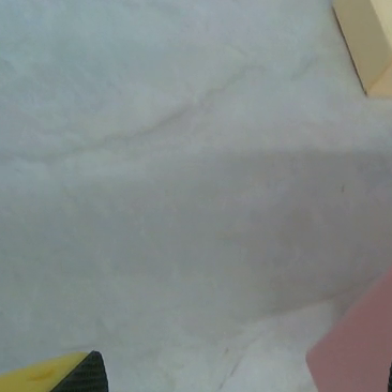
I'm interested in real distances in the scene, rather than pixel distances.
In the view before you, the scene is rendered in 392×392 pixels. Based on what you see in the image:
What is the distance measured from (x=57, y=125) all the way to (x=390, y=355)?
0.212 m

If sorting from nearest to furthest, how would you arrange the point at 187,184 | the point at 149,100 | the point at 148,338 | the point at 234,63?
1. the point at 148,338
2. the point at 187,184
3. the point at 149,100
4. the point at 234,63

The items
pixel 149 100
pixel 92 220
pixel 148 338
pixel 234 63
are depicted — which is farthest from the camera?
pixel 234 63

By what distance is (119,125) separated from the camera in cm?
26.7

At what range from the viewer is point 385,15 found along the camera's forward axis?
1.086 ft

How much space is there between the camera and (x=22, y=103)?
0.256m

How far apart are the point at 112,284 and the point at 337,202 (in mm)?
161

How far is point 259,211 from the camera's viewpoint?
10.48 inches

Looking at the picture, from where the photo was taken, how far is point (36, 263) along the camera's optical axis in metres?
0.218

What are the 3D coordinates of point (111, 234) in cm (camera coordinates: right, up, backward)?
(-4.5, -2.1, -23.5)

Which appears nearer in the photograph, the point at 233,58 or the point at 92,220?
the point at 92,220

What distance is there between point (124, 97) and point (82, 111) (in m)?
0.029

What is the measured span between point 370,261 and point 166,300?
5.58 inches

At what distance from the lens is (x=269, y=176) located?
11.06 inches

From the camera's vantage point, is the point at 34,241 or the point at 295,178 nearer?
the point at 34,241

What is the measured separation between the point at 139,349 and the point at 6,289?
70mm

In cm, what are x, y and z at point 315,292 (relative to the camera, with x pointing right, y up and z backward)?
(7.4, -6.0, -25.1)

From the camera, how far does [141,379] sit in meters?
0.205

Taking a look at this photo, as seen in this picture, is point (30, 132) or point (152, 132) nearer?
point (30, 132)

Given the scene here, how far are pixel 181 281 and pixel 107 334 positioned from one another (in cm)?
4.7

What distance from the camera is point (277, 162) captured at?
288 millimetres

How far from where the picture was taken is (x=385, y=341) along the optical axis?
0.157 metres

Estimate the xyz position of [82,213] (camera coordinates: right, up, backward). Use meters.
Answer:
(-0.061, -0.010, -0.236)
